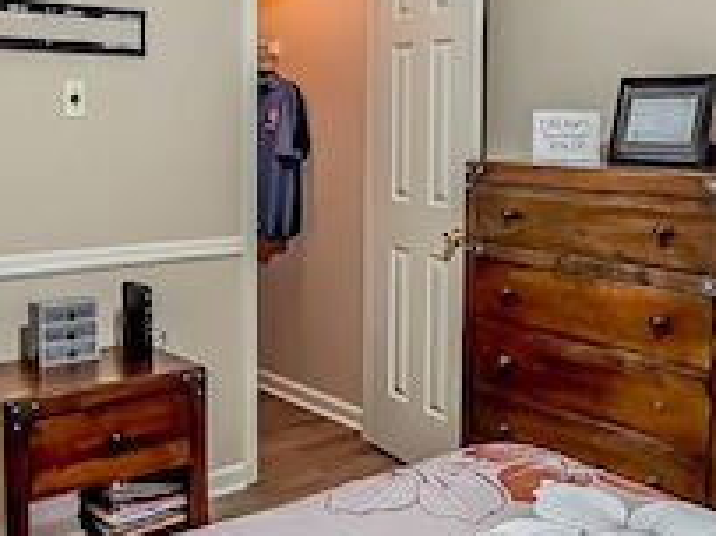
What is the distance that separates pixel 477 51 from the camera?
10.3 ft

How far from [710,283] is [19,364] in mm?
1897

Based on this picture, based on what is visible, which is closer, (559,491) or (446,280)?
(559,491)

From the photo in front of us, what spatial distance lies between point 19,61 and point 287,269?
1.93m

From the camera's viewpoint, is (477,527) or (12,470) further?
(12,470)

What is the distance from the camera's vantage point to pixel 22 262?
112 inches

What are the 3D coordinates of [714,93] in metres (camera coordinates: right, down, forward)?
(0.93, -0.46, 2.55)

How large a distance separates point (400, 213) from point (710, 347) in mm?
1528

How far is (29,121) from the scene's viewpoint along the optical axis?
9.20ft

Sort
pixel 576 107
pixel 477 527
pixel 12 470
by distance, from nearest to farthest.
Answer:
pixel 477 527 → pixel 12 470 → pixel 576 107

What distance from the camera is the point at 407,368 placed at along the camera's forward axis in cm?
362

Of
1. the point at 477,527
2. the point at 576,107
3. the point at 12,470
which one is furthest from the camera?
the point at 576,107

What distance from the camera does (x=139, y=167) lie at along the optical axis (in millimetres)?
3054

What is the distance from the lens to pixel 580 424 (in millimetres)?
2542

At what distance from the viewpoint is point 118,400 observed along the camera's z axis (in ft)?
8.70

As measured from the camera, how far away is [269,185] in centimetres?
399

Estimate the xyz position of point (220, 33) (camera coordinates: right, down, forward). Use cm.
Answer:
(-46, -78, 316)

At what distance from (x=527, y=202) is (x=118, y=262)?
4.22 feet

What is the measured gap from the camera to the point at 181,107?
311 cm

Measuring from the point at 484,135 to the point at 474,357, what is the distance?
0.93 metres

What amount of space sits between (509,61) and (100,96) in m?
1.35

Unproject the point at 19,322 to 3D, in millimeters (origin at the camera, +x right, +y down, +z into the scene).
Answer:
(-1000, 155, 2876)
